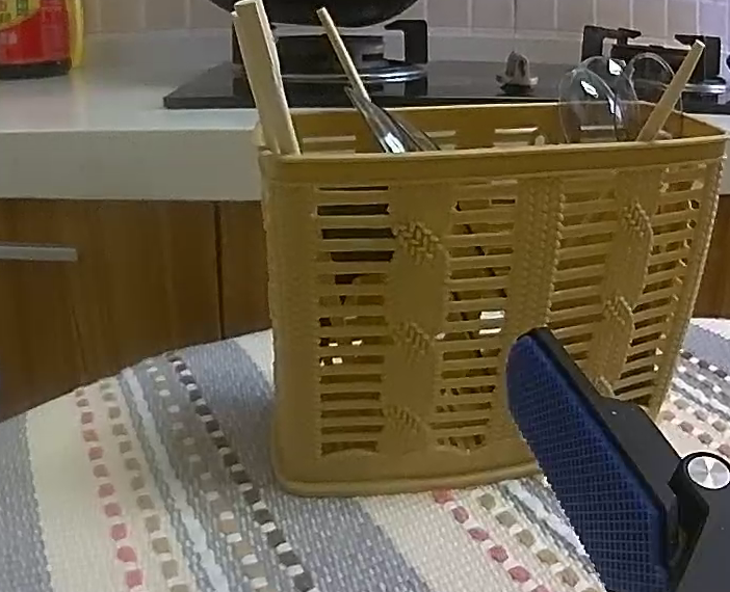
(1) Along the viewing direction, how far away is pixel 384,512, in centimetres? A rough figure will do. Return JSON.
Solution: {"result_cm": 26}
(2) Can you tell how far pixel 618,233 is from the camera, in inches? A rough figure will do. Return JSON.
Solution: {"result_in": 9}
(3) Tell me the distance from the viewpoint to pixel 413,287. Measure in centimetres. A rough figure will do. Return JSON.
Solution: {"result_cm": 22}
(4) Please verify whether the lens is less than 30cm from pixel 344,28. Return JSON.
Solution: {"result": false}
